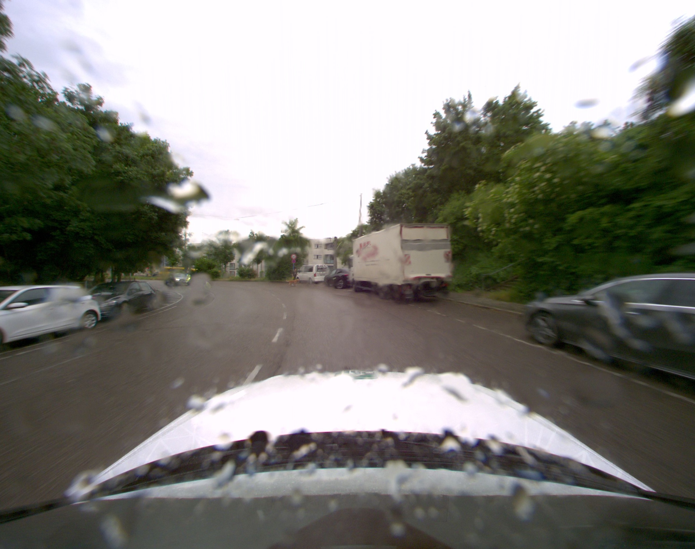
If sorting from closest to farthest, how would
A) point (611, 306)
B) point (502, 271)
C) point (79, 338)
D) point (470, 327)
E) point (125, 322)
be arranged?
point (611, 306) → point (470, 327) → point (79, 338) → point (125, 322) → point (502, 271)

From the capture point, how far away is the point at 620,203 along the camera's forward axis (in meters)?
7.99

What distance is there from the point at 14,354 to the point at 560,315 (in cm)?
1132

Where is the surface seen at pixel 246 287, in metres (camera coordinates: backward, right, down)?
(-26.27, -10.75, 1.46)

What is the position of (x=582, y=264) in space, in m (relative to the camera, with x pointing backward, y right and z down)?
(-8.10, 7.16, -0.26)

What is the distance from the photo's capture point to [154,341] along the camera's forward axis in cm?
633

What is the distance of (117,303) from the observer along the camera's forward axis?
10045 mm

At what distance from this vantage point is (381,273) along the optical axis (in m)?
12.7

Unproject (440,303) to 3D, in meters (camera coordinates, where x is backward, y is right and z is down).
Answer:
(-10.78, 3.63, 1.27)

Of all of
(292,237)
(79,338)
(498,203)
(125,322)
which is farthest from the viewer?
(292,237)

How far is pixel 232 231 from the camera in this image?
41487 mm

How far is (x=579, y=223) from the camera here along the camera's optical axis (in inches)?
329

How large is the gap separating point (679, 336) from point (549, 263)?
6.49 m

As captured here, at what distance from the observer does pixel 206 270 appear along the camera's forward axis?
46774 mm

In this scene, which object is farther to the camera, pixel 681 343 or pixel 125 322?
pixel 125 322

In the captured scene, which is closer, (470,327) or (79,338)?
(470,327)

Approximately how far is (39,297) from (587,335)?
40.3ft

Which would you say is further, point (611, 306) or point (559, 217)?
point (559, 217)

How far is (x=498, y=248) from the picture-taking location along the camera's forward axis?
9.54 metres

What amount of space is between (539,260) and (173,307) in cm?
1726

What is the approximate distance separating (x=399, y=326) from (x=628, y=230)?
6.60 m

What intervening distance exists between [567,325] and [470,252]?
11862 millimetres

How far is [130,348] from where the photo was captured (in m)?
5.71
